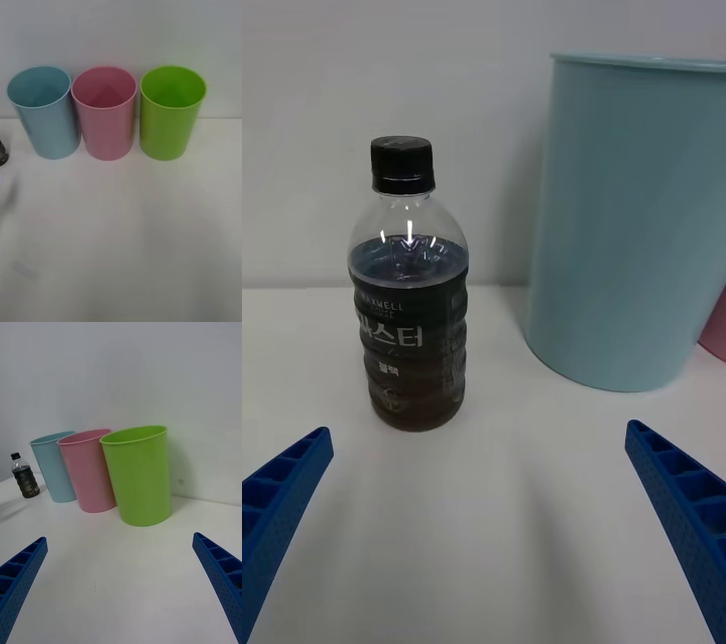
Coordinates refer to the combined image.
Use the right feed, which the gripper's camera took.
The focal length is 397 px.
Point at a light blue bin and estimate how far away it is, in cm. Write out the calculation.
Pixel: (632, 216)
Edges: (616, 391), (650, 58)
Apparent size = √((650 - 616)² + (391 - 58)²) = 335 px
Physical size ≈ 22.6 cm
Depth = focal length · physical size / apparent size = 397 · 22.6 / 335 = 26.8 cm
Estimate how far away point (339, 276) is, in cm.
43.2
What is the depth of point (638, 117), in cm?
21.5
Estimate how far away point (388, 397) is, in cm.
25.4
